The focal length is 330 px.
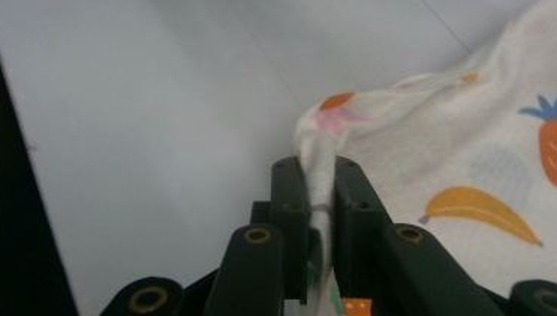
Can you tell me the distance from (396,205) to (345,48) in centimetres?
8.9

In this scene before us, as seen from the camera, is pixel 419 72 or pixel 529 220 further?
pixel 419 72

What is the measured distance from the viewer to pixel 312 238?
0.278 feet

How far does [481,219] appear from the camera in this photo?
4.26 inches

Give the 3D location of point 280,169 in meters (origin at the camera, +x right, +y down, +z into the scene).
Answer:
(0.001, 0.004, 0.097)

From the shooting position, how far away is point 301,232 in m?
0.076

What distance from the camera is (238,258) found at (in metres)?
0.063

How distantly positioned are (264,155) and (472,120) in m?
0.084

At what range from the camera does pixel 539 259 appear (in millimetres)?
102

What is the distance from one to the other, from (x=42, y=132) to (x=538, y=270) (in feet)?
0.631

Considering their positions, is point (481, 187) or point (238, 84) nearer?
point (481, 187)

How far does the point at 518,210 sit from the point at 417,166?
0.123 feet

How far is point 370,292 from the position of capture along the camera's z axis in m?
0.074

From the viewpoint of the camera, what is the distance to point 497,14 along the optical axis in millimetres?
173

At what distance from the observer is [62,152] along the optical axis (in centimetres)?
13.6

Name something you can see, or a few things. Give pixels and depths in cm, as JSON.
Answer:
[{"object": "fabric", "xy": [491, 171], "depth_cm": 11.6}]

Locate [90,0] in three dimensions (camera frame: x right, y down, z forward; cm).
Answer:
(-9.5, -8.0, 16.7)

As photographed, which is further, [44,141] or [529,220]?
[44,141]
